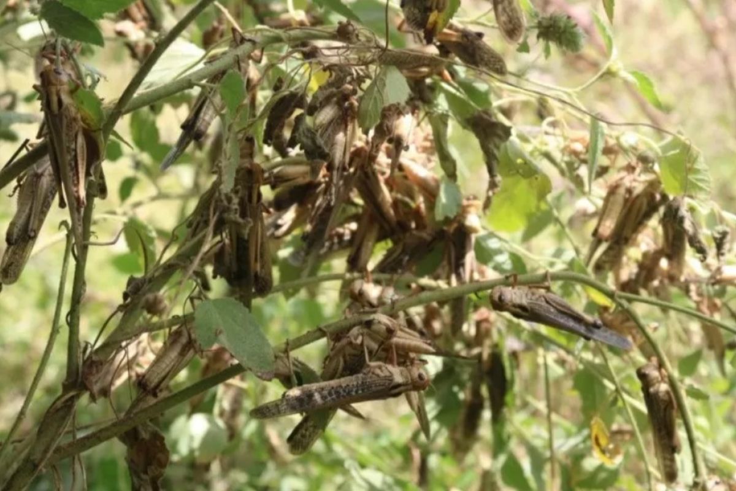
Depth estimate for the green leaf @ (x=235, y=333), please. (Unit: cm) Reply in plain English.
The distance from the camera to the green leaf @ (x=235, y=333) is 50.3 centimeters.
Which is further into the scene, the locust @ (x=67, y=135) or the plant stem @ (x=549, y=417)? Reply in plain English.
Comparing the plant stem @ (x=549, y=417) and the locust @ (x=67, y=135), the more distant object is the plant stem.
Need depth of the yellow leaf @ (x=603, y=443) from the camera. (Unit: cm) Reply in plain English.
In camera coordinates, the yellow leaf @ (x=603, y=443) has a depth of 67.0 centimeters.
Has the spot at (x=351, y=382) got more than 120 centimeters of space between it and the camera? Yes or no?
No
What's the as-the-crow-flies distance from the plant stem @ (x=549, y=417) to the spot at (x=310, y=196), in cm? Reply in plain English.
From the plant stem @ (x=549, y=417) to the spot at (x=310, y=196) it is 16.1 centimeters.
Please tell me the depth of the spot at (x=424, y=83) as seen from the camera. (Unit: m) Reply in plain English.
From the lens, the spot at (x=424, y=83) is about 0.599 meters away.
